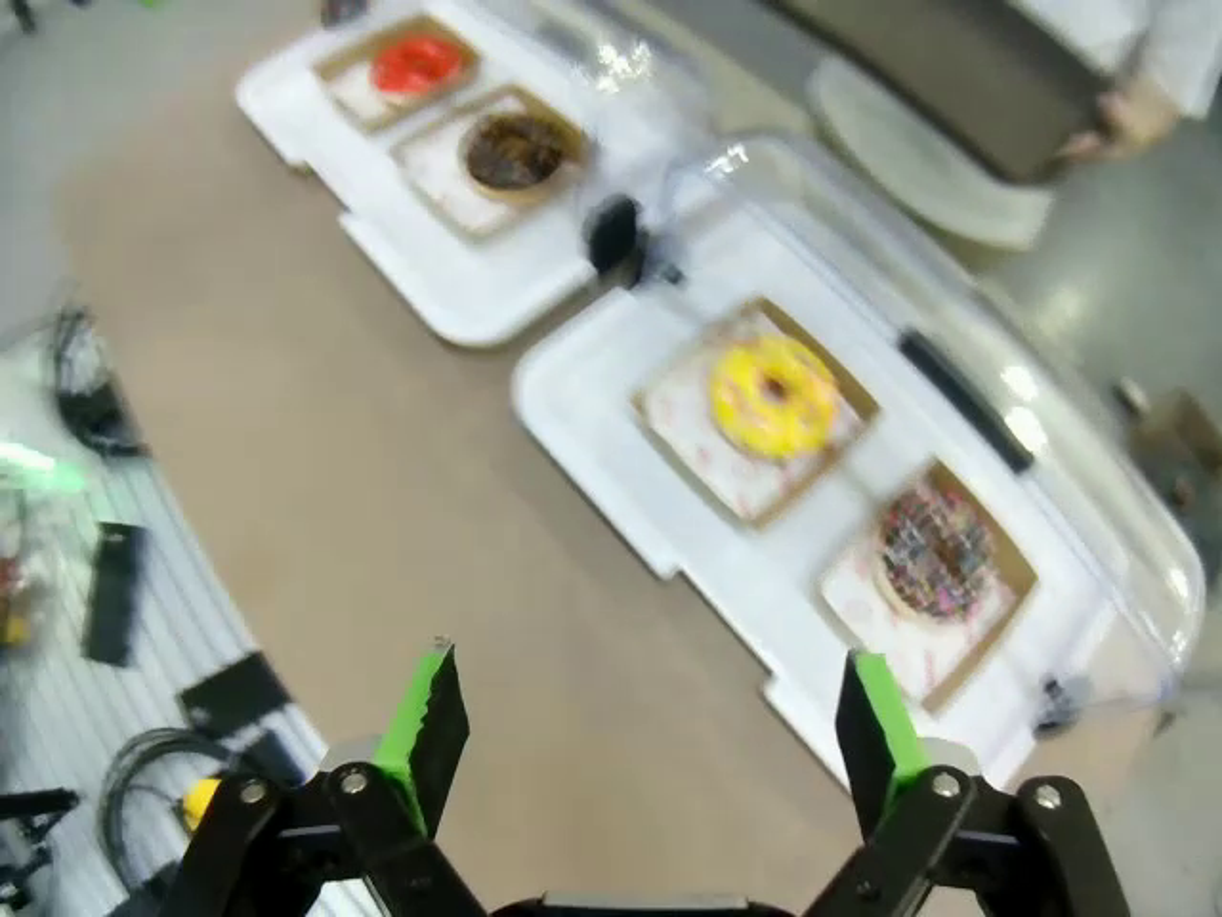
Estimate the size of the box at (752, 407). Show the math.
Actual span: about 13.6 cm
Opposite edges: (696, 344), (816, 480)
Apparent span = sqrt((816 - 696)^2 + (480 - 344)^2) = 181 px
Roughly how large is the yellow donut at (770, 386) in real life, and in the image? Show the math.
Actual span: about 9.1 cm
Opposite edges: (711, 397), (835, 397)
Apparent span = 835 - 711 = 124 px
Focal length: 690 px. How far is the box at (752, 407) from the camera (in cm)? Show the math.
Depth = focal length * actual span / apparent span = 690 * 13.6 / 181 = 51.8 cm
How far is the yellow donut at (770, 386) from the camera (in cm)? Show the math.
Depth = focal length * actual span / apparent span = 690 * 9.1 / 124 = 50.6 cm
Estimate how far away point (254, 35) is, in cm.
64.6
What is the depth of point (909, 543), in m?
0.444
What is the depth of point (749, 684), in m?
0.453
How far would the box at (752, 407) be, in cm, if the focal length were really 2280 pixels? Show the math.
Depth = focal length * actual span / apparent span = 2280 * 13.6 / 181 = 171.3 cm
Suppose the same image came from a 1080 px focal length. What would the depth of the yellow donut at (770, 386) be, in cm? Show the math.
Depth = focal length * actual span / apparent span = 1080 * 9.1 / 124 = 79.3 cm
